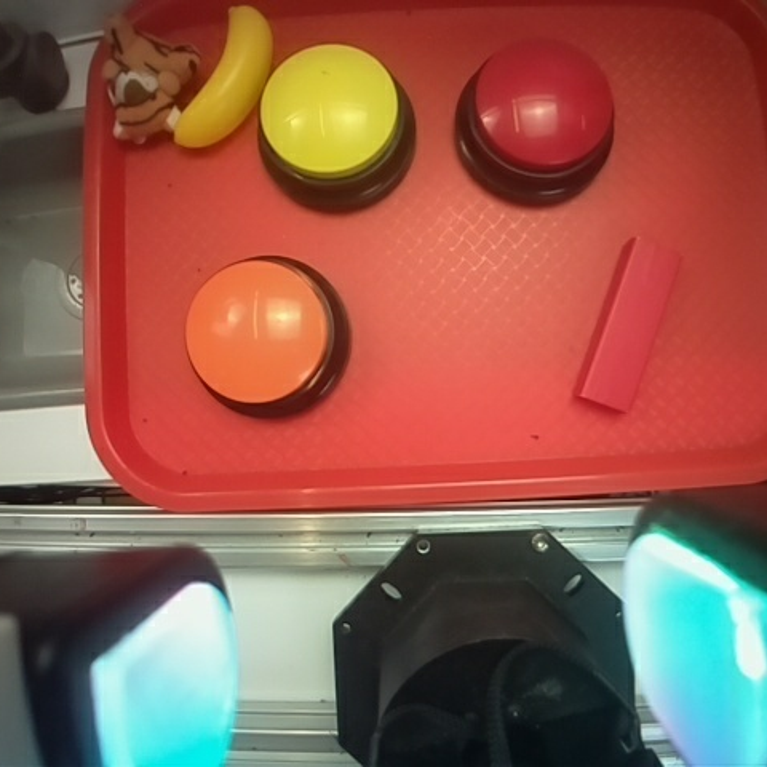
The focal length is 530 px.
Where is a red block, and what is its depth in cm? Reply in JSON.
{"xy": [630, 323], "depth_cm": 28.7}
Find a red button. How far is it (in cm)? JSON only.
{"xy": [537, 112], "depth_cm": 26.4}
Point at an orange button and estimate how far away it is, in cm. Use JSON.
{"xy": [264, 331], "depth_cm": 26.6}
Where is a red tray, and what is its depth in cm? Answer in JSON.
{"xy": [445, 448], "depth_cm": 29.6}
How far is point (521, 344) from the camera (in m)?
0.30
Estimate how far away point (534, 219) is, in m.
0.30
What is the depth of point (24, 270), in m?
0.31
